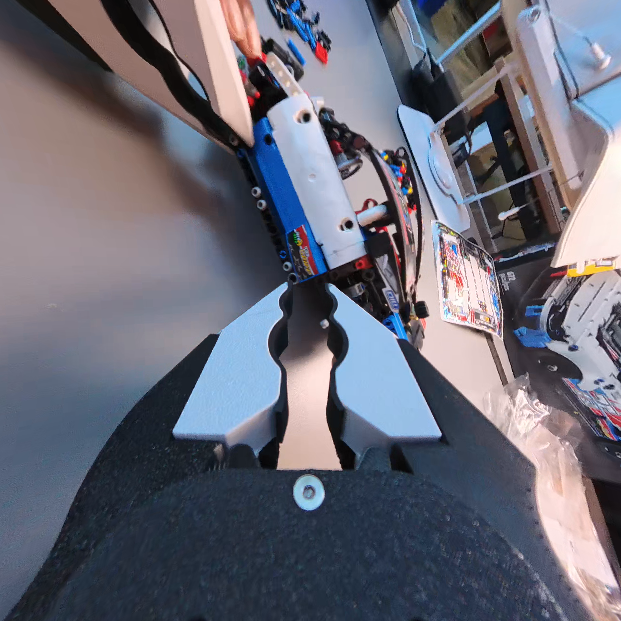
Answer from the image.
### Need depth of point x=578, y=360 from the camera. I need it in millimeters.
about 430 mm

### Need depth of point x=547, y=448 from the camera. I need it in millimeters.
about 365 mm

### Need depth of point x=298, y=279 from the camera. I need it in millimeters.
about 160 mm

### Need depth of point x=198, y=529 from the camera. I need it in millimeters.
about 45 mm

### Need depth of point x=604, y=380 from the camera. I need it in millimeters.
about 411 mm

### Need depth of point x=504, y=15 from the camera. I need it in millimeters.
about 313 mm

